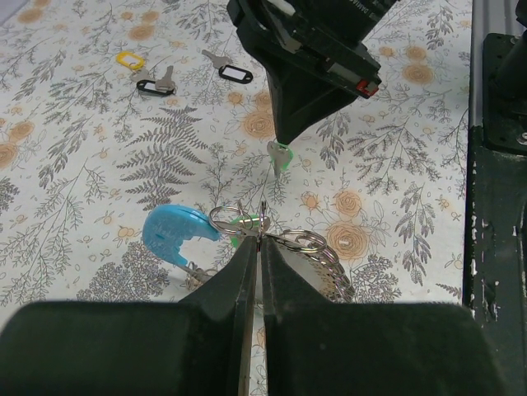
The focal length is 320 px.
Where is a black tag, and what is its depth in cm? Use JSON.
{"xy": [231, 73], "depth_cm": 42.2}
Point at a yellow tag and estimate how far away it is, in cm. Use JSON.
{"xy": [128, 59], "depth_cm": 44.7}
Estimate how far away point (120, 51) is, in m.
0.459
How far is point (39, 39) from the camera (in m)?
0.481
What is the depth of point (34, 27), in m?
0.496
